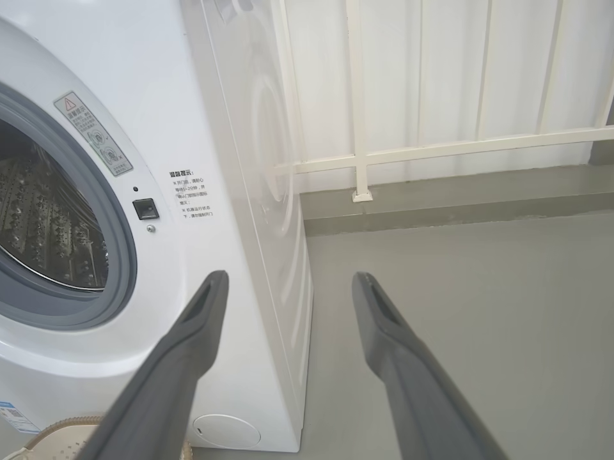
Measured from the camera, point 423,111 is 109.3cm away.
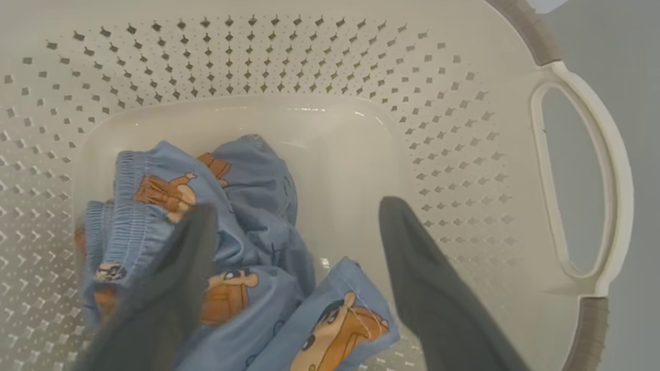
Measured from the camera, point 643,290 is 37.7cm away.
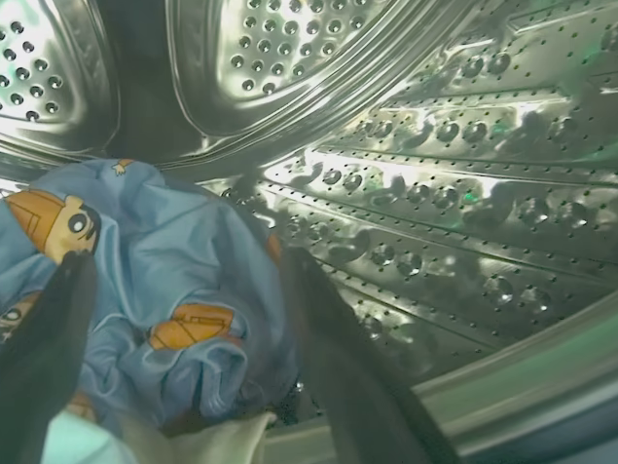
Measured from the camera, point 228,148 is 36.8cm away.
